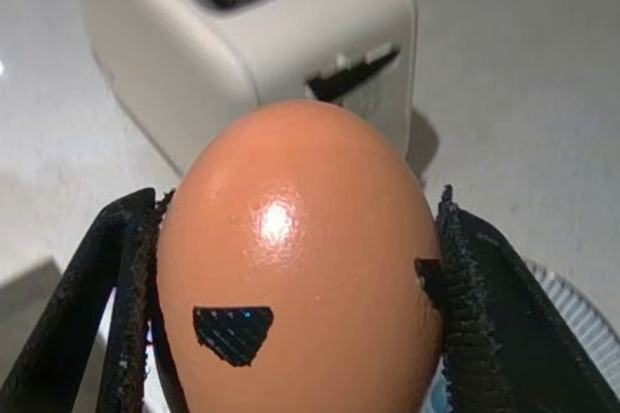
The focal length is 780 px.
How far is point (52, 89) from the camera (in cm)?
62.1
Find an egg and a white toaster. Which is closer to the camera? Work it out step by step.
Egg: pixel (296, 323), depth ≈ 9.1 cm
White toaster: pixel (247, 9), depth ≈ 41.3 cm
Comparison: 9.1 < 41.3
Closer: egg
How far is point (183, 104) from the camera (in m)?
0.458
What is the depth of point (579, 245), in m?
0.510
